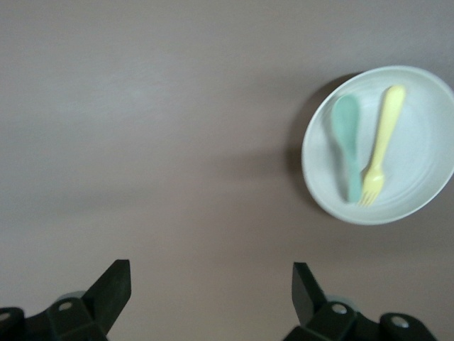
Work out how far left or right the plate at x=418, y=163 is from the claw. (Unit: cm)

right: 26.9

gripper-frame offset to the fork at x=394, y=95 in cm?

right: 21.7; up: 14.3; forward: 19.0

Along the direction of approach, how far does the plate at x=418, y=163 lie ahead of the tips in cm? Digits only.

21.5

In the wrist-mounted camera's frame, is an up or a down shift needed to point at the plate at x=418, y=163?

up

